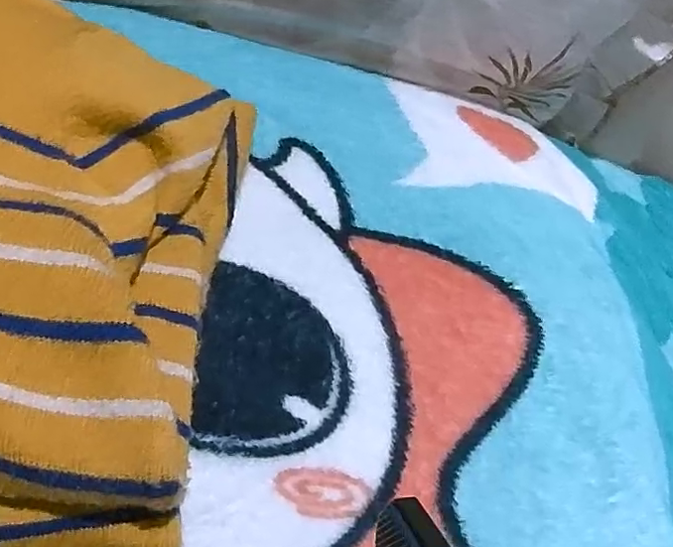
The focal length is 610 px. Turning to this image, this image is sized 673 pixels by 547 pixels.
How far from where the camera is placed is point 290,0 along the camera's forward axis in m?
0.339

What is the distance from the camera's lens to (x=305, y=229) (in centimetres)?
29.8

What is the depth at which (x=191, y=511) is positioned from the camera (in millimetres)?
207

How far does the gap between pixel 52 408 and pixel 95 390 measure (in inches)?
0.51

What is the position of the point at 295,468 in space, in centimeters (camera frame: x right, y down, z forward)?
(-1.5, 7.6, 23.2)

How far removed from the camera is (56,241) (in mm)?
165

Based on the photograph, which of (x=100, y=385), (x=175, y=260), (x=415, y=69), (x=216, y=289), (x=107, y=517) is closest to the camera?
(x=100, y=385)

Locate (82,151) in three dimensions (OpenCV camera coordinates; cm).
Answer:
(-9.3, -4.8, 21.2)

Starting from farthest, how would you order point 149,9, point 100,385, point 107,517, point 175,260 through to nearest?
point 149,9 → point 175,260 → point 107,517 → point 100,385

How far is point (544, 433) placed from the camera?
0.939 feet

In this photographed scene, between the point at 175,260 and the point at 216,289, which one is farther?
the point at 216,289

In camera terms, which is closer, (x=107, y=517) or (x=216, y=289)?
(x=107, y=517)

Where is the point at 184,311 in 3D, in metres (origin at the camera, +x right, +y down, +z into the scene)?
(-0.053, 0.013, 0.210)

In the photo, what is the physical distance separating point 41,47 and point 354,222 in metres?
0.173

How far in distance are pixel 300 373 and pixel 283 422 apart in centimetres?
2.4

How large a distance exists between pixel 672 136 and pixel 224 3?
0.368 metres

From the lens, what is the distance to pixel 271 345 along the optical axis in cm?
25.7

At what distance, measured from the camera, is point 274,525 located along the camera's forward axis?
217mm

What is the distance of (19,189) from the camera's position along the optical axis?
0.185 m

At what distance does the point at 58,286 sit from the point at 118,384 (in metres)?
0.034

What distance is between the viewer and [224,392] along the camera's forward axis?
239 mm

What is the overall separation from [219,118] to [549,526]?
0.239 m

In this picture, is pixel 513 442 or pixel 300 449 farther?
pixel 513 442
